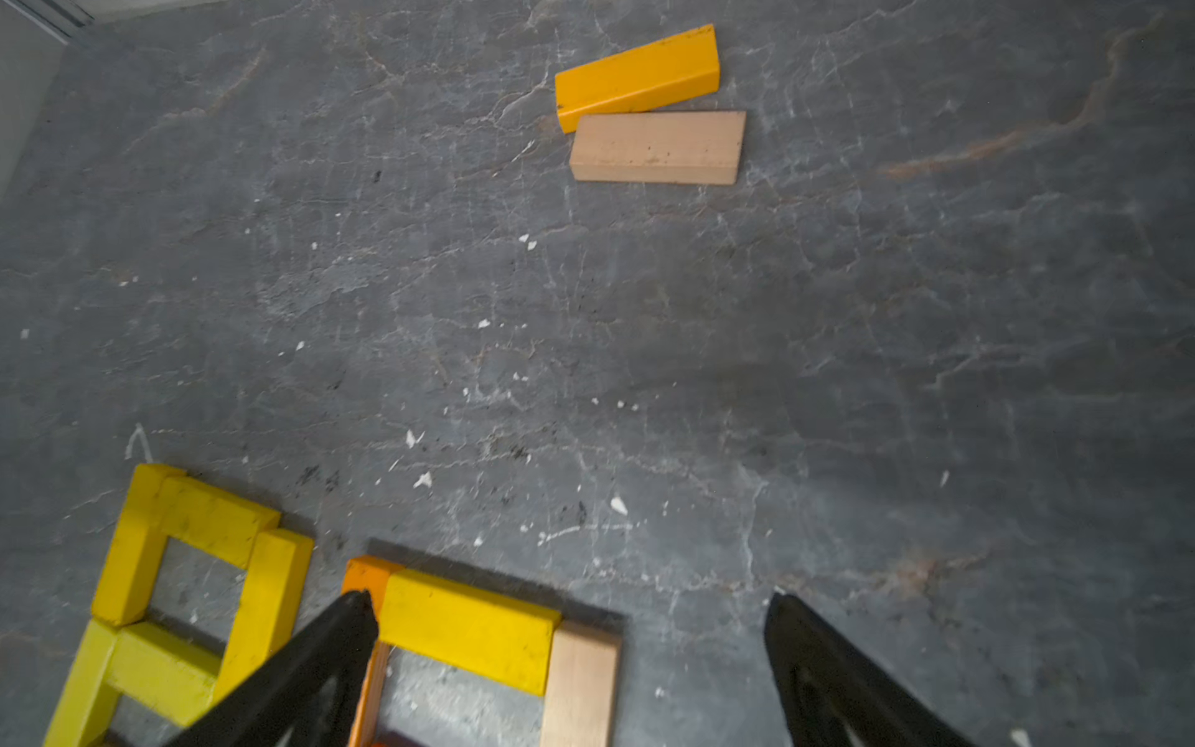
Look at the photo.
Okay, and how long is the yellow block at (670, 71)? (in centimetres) 8.9
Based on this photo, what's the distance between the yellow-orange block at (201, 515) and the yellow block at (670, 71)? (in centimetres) 36.9
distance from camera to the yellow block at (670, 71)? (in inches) 8.9
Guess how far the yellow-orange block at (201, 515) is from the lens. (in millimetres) 257
